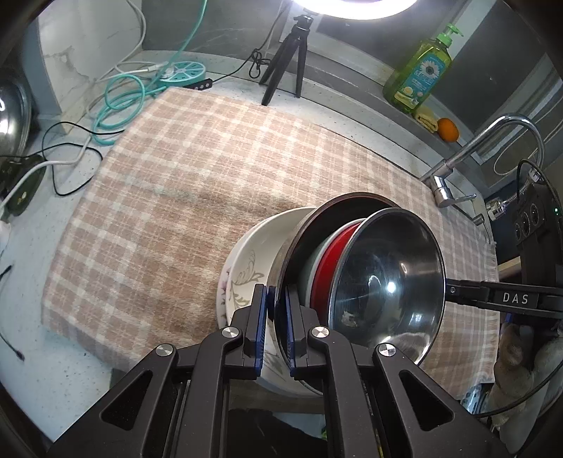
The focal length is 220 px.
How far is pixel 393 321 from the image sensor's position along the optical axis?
0.134m

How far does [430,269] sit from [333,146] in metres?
0.281

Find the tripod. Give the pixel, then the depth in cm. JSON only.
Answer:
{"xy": [287, 56], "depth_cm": 30.6}

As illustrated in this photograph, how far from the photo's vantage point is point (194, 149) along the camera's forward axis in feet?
0.881

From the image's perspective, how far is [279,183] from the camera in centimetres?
28.0

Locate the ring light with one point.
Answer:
[353, 5]

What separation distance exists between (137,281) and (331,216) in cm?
20.5

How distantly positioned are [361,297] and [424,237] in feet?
0.205

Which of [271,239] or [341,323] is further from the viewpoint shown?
[271,239]

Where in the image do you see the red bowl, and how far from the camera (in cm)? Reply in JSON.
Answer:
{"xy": [333, 260], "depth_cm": 10.2}

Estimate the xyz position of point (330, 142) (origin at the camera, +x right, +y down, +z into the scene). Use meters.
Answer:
(0.093, -0.160, 0.348)

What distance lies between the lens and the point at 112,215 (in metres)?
0.209

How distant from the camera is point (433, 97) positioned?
444 millimetres

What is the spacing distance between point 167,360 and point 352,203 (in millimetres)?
137

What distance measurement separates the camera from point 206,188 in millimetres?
251

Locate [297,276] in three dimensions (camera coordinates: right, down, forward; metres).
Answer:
(0.011, 0.024, 0.123)

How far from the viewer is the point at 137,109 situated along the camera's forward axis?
0.951 feet

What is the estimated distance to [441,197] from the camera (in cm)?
35.2

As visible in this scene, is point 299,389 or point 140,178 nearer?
point 299,389

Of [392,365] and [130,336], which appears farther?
[130,336]
